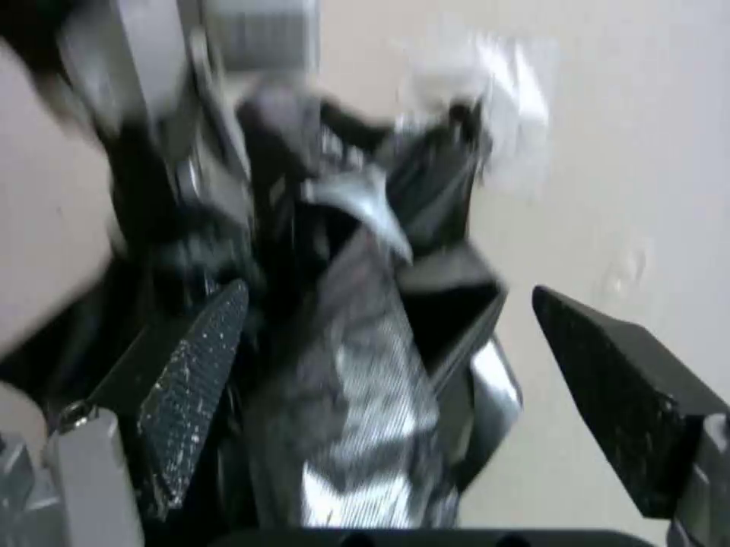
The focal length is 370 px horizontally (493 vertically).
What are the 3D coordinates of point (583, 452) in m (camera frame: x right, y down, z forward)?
(0.213, 0.132, 0.362)

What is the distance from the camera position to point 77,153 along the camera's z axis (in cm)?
37.9

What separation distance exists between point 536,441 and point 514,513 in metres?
0.059

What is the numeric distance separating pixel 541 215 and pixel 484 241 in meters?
0.054

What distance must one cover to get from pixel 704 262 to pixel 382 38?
320mm

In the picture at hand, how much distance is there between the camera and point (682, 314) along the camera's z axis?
0.316m

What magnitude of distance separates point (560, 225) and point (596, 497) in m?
0.207

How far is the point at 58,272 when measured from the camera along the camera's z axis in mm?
381

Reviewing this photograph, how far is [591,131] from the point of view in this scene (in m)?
0.328

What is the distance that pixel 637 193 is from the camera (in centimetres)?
32.2

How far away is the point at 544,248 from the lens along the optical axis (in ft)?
1.081

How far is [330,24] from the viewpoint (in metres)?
0.361

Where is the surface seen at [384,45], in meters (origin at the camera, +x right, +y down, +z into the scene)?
(0.017, -0.164, 0.354)

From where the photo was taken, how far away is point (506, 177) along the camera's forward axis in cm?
33.6

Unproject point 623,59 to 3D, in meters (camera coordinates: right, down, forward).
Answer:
(0.224, -0.141, 0.322)

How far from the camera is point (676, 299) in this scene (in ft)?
1.040

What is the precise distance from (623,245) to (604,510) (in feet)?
0.644

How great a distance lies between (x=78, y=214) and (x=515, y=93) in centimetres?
44.1
